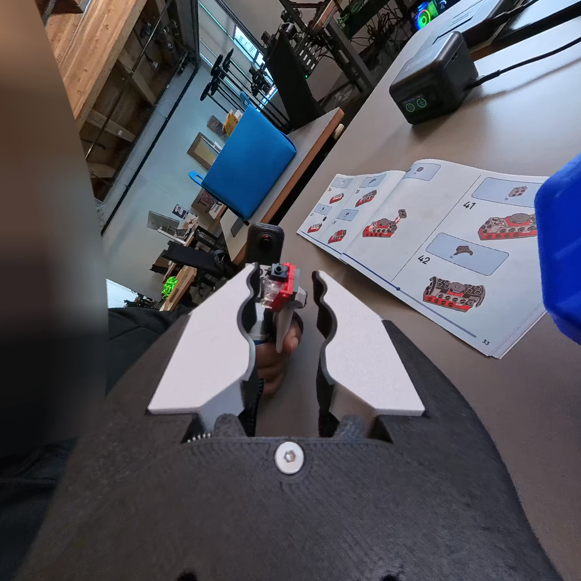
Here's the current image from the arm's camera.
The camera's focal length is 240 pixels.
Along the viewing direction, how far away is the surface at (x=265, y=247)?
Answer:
30.4cm
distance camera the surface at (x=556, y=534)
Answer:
10.4cm
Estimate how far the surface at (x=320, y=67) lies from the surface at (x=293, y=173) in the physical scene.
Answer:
388.8cm
